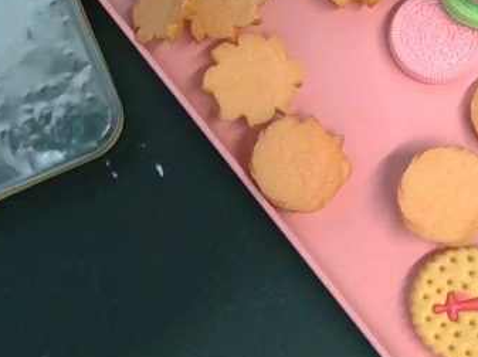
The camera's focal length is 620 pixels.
Q1. Measured from the pink cookie located at (437, 46), is the orange cookie located at (446, 187) up or down in the camera frame?
A. up B. down
A1. B

Q2. In this gripper camera view, is the pink cookie located at (437, 46) narrow enough to fit between fingers that open to 0.098 m?
A. No B. Yes
A2. B

